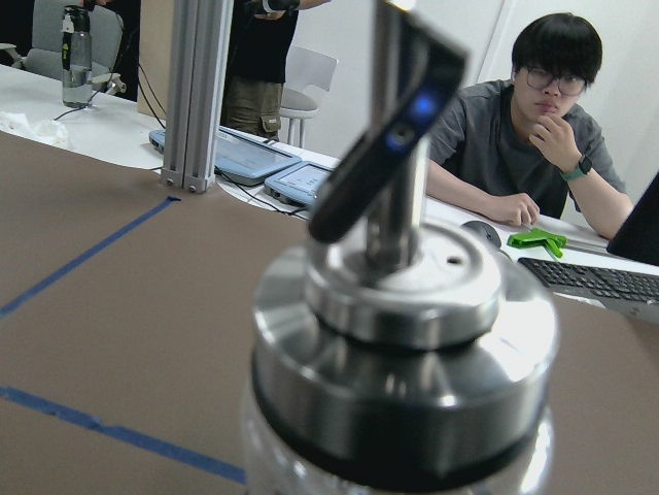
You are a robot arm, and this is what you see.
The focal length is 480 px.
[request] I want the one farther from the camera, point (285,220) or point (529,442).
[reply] point (285,220)
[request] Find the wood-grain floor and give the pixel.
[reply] not in view
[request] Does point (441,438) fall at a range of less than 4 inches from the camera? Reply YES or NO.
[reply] NO
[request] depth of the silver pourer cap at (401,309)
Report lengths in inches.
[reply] 5.3 inches
